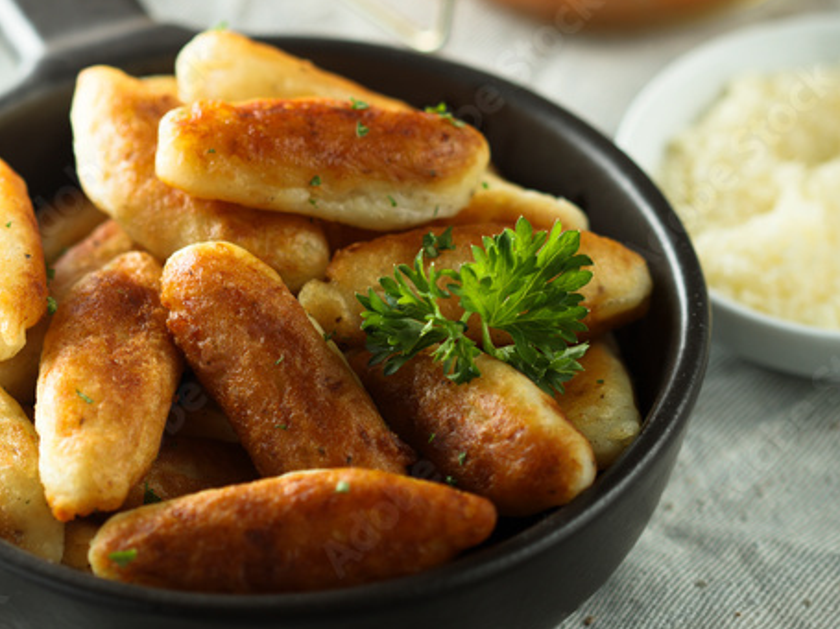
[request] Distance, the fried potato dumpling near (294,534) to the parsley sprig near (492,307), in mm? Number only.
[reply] 58
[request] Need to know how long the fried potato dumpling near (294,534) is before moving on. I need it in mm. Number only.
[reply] 66
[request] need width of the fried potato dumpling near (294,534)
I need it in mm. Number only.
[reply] 19
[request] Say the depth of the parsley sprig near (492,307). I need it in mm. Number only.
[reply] 483
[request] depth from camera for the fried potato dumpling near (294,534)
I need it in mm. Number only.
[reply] 453
